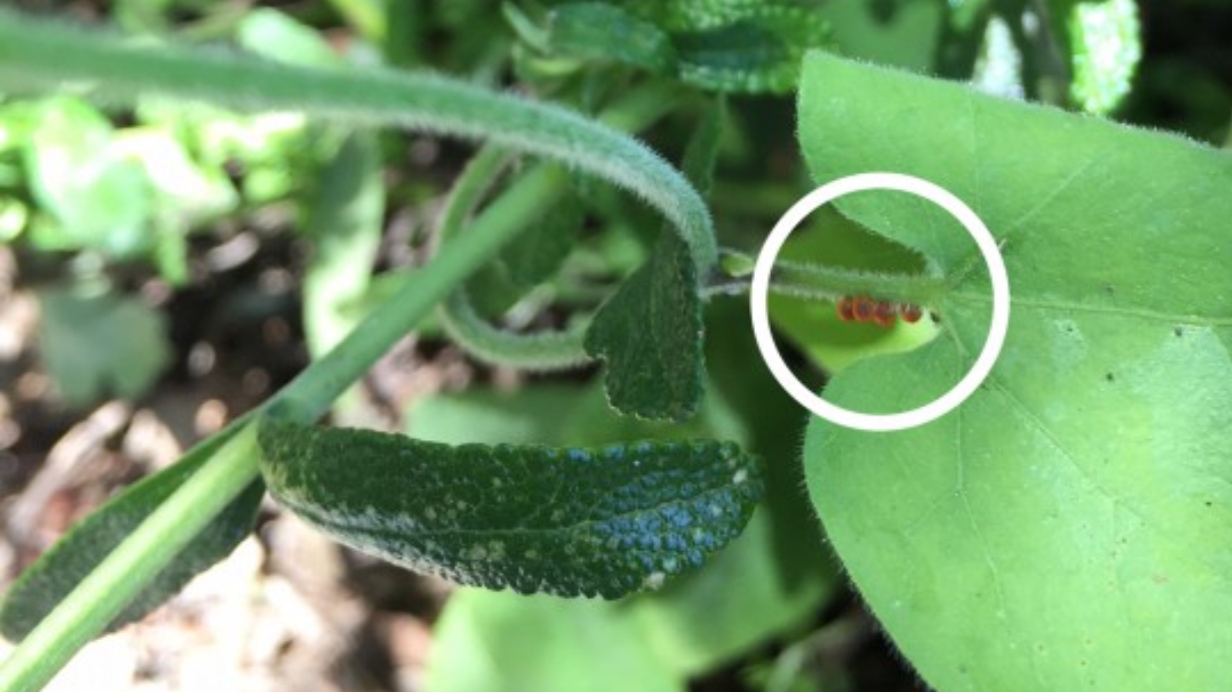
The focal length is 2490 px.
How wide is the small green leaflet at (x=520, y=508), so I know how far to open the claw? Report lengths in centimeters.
0.8 cm.
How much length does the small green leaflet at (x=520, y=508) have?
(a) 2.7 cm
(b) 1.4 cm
(a) 2.7 cm
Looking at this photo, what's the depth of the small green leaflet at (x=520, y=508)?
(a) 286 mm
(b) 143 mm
(b) 143 mm
